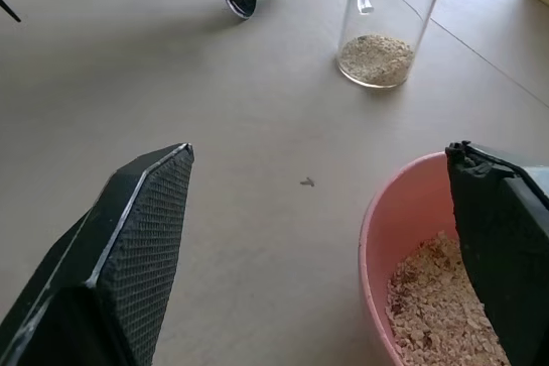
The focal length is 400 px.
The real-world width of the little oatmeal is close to five centimetres.
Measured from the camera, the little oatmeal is twenty-nine centimetres away.
